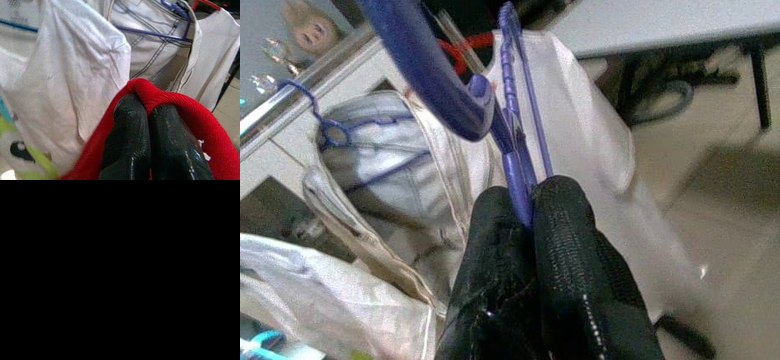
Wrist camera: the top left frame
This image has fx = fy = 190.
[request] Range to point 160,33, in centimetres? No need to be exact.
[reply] 40 centimetres
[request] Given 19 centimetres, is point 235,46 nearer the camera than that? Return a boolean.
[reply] False
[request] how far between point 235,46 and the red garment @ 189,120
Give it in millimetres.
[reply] 497 millimetres
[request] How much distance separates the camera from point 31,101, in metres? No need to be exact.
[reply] 0.35 metres
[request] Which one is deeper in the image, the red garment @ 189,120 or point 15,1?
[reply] Point 15,1
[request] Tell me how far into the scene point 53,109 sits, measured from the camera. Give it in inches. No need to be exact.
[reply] 14 inches
